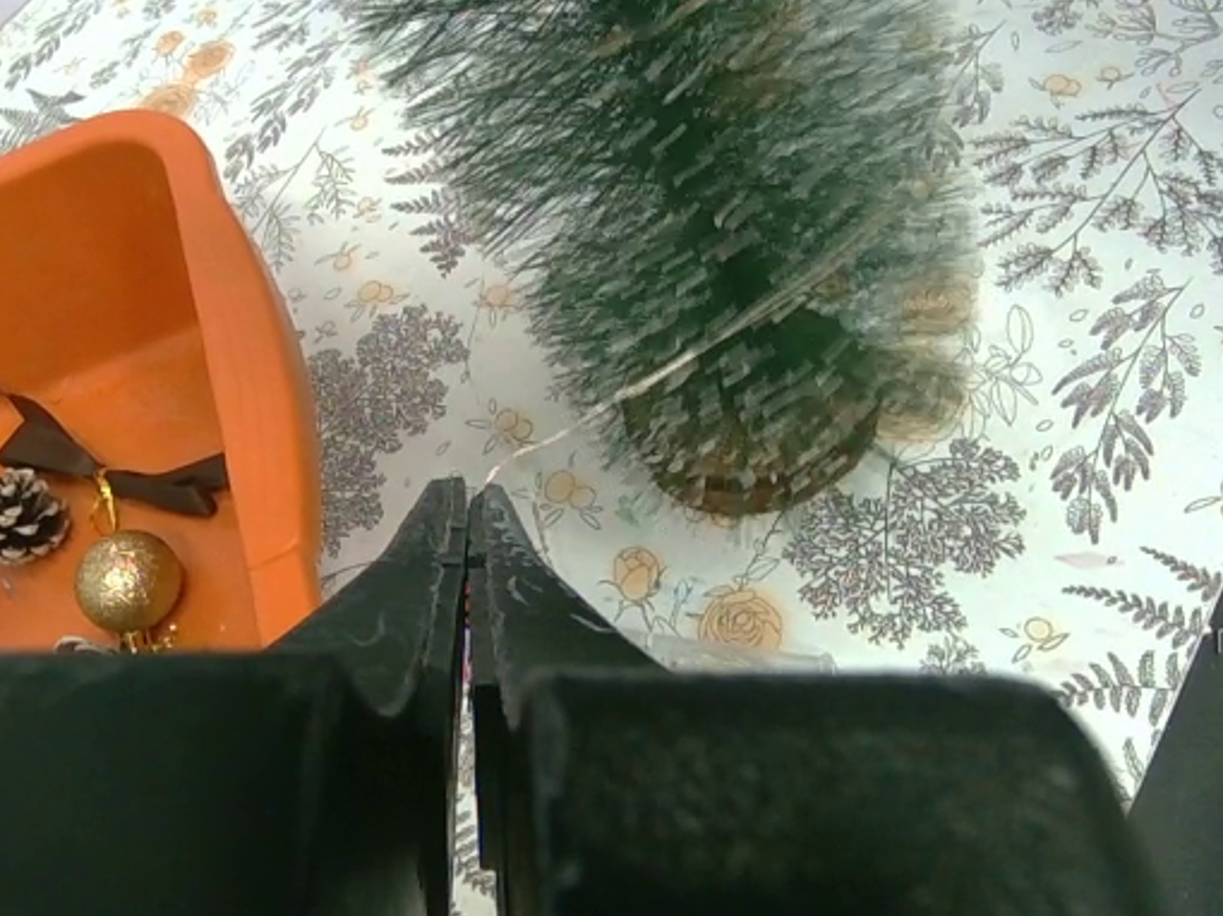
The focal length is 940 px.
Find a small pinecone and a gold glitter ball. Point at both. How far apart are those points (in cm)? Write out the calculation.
Small pinecone: pixel (15, 514), depth ≈ 35.9 cm
Gold glitter ball: pixel (128, 583), depth ≈ 33.6 cm
Gap across the image ≈ 5.7 cm
Depth gap = 35.9 - 33.6 = 2.3 cm
Distance = √(gap across the image² + depth gap²) = √(5.7² + 2.3²) = 6.1 cm
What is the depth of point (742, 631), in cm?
31.0
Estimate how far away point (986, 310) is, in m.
0.344
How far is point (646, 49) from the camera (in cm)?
19.0
